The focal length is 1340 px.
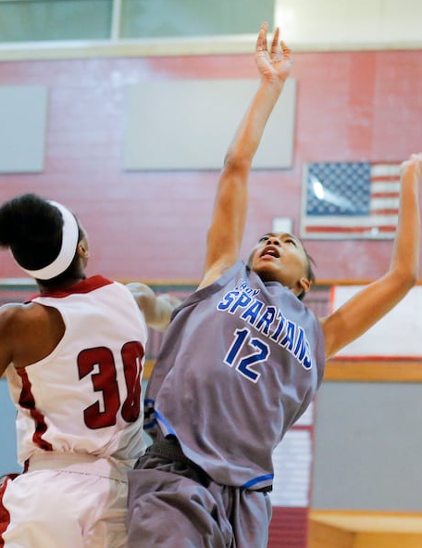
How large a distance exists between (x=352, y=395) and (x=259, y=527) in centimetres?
986

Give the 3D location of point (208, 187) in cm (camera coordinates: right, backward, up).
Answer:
(-3, -1628, 104)

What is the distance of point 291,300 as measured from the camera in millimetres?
3779

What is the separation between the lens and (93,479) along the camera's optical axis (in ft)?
11.4

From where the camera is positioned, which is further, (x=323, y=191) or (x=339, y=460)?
(x=323, y=191)

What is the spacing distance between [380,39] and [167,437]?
43.8 ft

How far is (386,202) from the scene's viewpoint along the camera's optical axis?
615 inches

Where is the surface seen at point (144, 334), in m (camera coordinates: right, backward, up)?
(-0.18, -3.70, -0.17)

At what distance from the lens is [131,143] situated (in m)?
16.6

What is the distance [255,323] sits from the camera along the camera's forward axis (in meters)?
3.60

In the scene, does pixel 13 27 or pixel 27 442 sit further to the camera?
pixel 13 27

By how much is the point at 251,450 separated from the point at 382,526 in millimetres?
11581

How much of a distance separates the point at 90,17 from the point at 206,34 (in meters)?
1.59

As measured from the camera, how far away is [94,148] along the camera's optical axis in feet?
54.9

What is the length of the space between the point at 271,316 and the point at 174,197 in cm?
1280

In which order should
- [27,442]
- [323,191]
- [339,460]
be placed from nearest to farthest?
[27,442]
[339,460]
[323,191]

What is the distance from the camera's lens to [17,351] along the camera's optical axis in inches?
138

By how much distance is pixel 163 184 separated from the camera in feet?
53.9

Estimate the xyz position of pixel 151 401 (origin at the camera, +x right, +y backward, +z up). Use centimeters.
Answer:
(-16, -358, -34)

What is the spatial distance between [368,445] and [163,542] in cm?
1007

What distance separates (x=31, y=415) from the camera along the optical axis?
3555mm

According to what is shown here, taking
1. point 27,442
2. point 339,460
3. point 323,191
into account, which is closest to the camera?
point 27,442

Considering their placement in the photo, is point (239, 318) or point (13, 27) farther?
point (13, 27)
